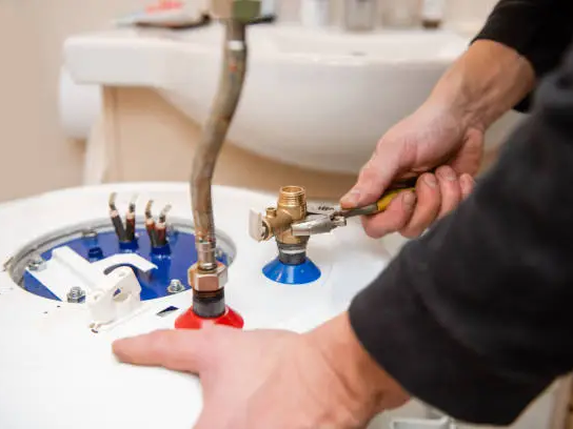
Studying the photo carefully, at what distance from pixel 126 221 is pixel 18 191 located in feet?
1.79

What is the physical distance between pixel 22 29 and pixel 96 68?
1.07ft

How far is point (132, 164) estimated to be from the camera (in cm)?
72

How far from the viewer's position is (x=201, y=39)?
28.9 inches

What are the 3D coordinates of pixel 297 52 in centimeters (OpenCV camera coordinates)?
(1, -22, 78)

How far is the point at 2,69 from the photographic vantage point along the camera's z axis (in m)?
0.88

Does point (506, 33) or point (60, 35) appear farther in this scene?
point (60, 35)

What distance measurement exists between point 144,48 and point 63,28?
0.33m

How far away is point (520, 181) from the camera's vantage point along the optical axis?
0.21 meters

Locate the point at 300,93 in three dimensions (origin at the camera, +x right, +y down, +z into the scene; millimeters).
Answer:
(14, -118, 560)

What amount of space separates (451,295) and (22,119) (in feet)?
2.82

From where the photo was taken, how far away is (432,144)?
501 mm

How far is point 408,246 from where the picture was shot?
255 mm

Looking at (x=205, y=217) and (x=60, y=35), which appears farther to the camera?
(x=60, y=35)

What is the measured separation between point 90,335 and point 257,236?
0.42 ft

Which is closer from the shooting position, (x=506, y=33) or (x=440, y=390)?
(x=440, y=390)

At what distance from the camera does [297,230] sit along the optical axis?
414 mm

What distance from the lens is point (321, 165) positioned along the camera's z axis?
25.0 inches

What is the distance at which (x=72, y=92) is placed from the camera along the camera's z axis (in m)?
0.82

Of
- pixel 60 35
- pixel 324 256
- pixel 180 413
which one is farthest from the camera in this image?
pixel 60 35

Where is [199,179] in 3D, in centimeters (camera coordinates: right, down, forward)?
(-5, -2, 31)

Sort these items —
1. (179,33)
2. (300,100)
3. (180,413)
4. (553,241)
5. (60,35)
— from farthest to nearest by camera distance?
(60,35), (179,33), (300,100), (180,413), (553,241)

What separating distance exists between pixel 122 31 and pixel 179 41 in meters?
0.11
